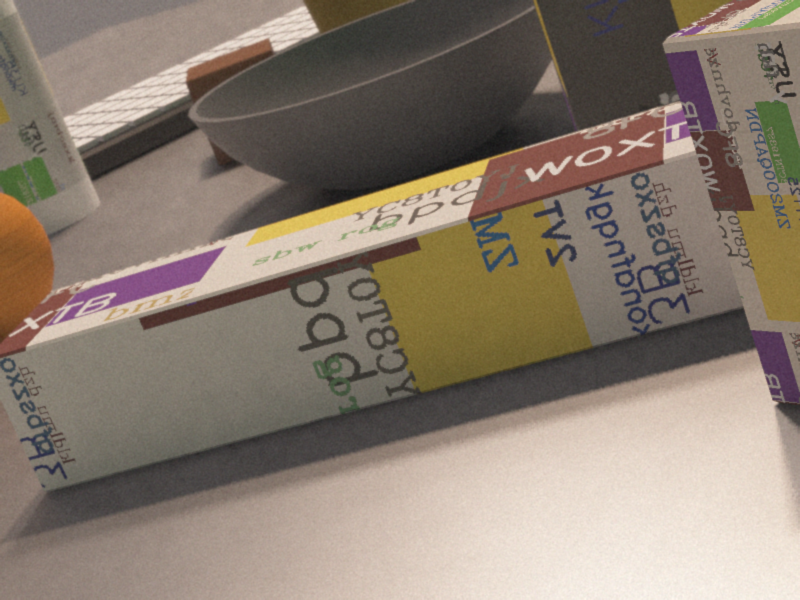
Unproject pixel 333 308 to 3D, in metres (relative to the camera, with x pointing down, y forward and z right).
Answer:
(0.002, 0.377, -0.016)

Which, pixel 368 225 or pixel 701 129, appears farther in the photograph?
pixel 368 225

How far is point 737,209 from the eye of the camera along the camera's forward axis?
29.6 centimetres

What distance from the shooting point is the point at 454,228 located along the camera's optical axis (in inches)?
14.38

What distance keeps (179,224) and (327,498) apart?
311mm

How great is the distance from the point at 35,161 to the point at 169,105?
135 millimetres

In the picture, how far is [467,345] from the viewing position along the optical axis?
375mm

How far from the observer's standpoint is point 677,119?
0.378m

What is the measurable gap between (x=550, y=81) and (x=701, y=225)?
296 mm

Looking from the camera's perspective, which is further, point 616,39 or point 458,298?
point 616,39

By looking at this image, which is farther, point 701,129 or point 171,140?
point 171,140

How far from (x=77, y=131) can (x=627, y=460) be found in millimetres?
588

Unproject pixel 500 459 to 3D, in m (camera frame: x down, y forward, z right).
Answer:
(0.033, 0.334, 0.021)

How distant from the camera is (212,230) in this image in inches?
24.04

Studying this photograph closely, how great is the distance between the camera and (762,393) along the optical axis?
31.9 centimetres

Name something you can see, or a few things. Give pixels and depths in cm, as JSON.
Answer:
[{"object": "bowl", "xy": [388, 108], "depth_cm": 53.4}]

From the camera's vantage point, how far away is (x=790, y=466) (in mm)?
288

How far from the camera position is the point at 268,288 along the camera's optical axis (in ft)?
1.241
